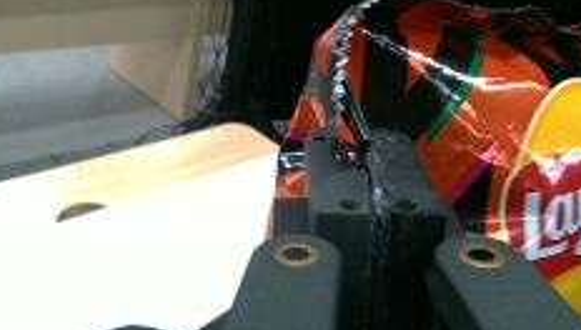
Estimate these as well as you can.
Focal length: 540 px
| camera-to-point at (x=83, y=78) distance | 218.7 cm |
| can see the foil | yes |
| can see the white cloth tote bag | no |
